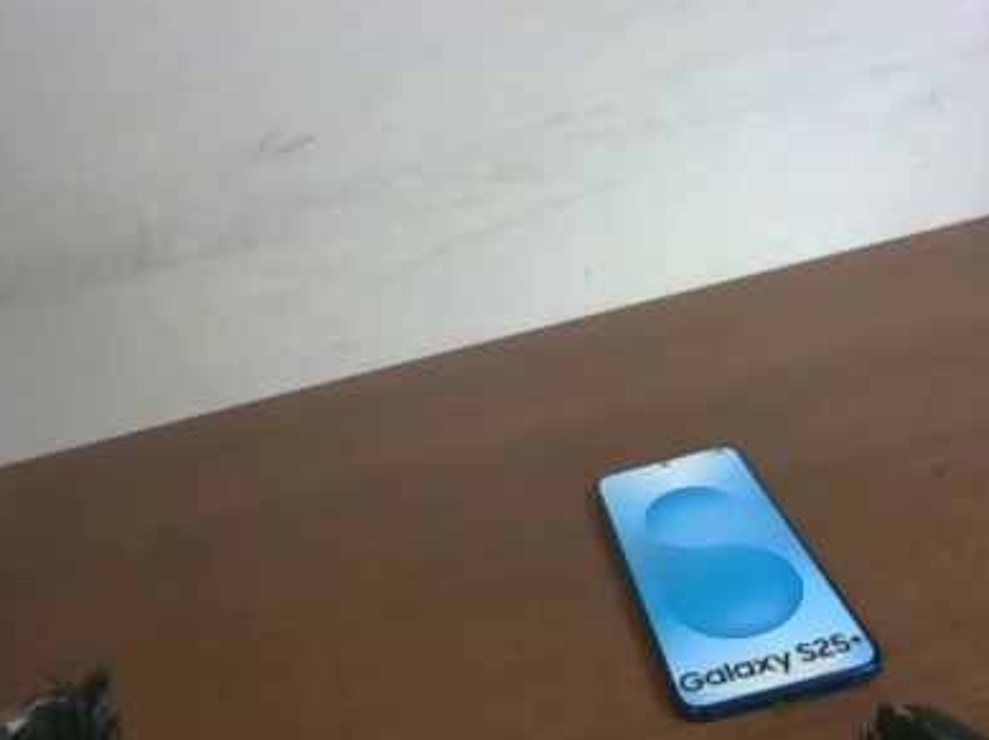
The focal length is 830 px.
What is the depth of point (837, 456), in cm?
41.4
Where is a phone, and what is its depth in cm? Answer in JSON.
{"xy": [766, 642], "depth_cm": 31.3}
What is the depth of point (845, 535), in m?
0.364
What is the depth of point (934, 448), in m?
0.403
